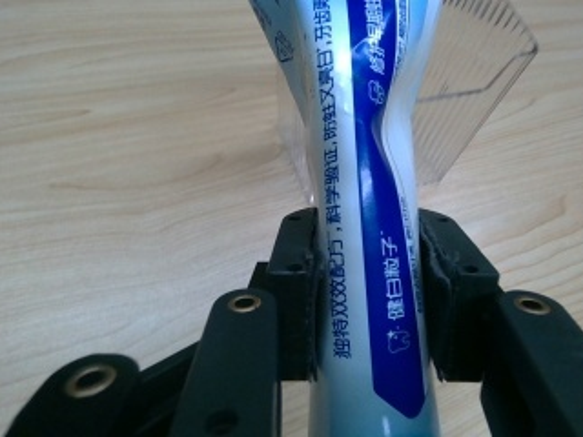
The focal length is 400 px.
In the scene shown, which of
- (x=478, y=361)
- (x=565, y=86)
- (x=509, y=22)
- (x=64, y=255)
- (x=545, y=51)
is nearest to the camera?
(x=478, y=361)

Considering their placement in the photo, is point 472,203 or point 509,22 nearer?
point 509,22

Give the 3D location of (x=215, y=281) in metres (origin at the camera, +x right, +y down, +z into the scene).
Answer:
(-0.040, 0.034, 0.218)

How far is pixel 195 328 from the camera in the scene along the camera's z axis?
0.204m

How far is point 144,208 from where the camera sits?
0.784ft

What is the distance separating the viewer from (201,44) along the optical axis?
1.059 feet

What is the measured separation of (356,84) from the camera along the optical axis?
83 mm

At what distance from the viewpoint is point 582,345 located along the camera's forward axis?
5.8 centimetres

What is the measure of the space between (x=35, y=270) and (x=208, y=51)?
7.92 inches

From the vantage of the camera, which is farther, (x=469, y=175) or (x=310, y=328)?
(x=469, y=175)

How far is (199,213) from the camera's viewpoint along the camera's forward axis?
24.0 cm

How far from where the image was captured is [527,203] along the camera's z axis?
0.265 metres

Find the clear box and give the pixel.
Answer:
(467, 101)

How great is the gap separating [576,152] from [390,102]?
29.9 cm

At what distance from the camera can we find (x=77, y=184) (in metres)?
0.244

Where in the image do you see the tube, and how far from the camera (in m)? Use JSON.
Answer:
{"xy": [368, 226], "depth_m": 0.081}

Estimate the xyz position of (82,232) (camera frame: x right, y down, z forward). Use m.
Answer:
(-0.114, 0.008, 0.228)

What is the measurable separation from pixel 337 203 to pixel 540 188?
258mm

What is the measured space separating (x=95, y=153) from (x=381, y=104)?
8.80 inches
